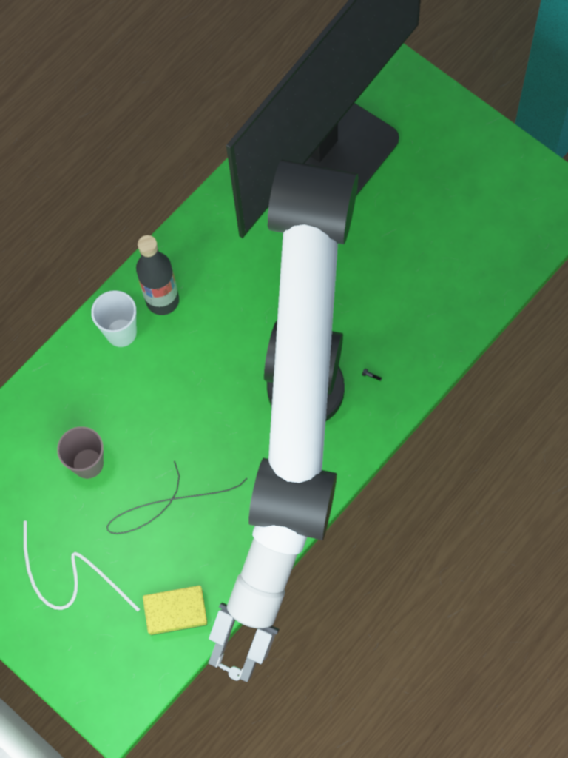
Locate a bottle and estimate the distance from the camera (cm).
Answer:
[156,278], 257.4 cm

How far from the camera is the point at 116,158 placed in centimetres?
362.8

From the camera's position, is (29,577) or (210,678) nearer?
(29,577)

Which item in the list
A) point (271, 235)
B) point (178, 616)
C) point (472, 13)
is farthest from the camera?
point (472, 13)

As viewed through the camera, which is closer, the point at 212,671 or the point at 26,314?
the point at 212,671

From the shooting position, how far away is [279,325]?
2204mm

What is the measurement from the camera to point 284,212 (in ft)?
7.064

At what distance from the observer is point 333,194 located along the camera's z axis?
2.140 metres

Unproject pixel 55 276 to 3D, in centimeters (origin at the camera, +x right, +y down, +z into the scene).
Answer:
(-52.1, -23.4, 352.9)

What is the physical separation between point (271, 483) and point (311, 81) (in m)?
0.683

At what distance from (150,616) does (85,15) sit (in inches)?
71.22

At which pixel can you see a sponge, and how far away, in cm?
(174, 610), 250.6 cm

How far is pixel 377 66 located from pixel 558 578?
3.870 feet

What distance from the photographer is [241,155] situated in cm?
240.0

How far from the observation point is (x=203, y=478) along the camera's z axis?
2.607m

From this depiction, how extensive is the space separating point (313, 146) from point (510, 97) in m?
1.119

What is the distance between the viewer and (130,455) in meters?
2.625

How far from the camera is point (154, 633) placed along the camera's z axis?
2.505m

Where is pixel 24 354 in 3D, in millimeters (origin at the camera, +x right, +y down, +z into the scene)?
(-583, -54, 3466)
